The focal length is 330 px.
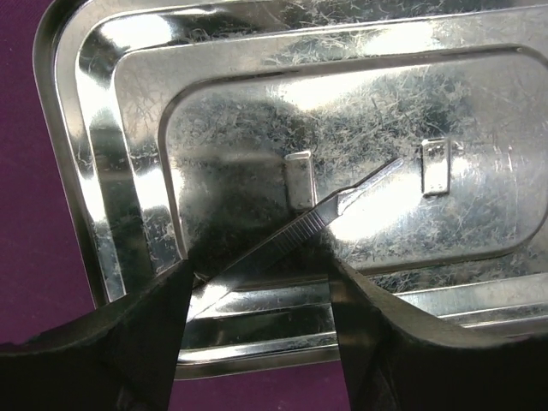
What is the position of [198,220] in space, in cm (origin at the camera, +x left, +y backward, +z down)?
(3.5, -14.4, 0.5)

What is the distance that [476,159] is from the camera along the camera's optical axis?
0.474ft

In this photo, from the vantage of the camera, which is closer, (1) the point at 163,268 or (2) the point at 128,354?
(2) the point at 128,354

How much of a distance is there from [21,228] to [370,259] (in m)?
0.15

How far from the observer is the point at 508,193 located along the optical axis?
0.15 meters

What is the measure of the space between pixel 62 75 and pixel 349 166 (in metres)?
0.12

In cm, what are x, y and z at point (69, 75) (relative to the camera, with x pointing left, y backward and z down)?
(8.2, -12.8, -5.2)

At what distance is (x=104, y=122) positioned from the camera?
0.13 m

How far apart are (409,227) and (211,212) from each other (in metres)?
0.09

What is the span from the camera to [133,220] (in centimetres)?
14.3

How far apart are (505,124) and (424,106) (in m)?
0.04

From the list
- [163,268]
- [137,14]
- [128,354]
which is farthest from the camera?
[163,268]

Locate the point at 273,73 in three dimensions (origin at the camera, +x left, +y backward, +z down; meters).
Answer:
(0.002, -0.132, -0.054)

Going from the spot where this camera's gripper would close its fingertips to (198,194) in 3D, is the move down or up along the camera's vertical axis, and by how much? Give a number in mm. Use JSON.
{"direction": "up", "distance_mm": 30}

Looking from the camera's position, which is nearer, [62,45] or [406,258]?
[62,45]

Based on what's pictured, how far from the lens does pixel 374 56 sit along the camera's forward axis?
133 mm

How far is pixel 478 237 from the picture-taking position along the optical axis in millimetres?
153

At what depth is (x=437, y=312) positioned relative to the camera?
6.33 inches

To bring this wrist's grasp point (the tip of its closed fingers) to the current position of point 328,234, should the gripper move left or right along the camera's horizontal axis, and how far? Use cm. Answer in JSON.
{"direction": "right", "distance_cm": 3.0}

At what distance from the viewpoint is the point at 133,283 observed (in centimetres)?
14.9

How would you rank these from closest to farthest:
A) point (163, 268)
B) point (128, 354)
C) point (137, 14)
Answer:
point (128, 354) → point (137, 14) → point (163, 268)

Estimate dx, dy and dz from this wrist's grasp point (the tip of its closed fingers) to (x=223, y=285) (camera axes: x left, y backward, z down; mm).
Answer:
(17, -3, 11)

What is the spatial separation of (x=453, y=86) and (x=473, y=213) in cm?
5.7

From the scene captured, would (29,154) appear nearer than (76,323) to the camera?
No

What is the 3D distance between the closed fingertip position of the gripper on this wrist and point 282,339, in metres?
0.04

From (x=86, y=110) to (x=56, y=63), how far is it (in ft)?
0.07

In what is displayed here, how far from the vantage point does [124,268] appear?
14.7cm
